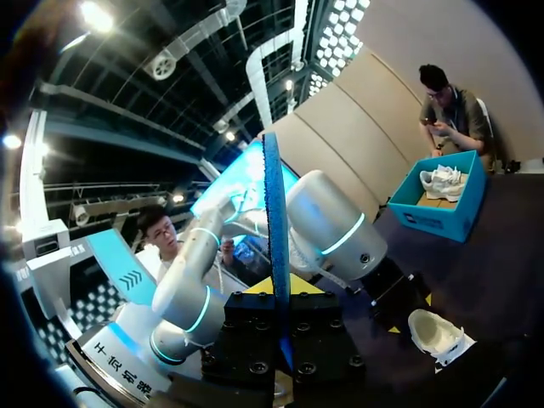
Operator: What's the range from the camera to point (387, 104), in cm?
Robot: About 193.1 centimeters.
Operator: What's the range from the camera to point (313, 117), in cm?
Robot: About 209.6 centimeters.
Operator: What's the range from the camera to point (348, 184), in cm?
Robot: About 213.4 centimeters.
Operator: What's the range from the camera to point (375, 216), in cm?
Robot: About 219.3 centimeters.
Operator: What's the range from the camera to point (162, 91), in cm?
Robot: About 294.0 centimeters.
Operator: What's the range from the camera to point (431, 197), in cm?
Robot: About 59.5 centimeters.
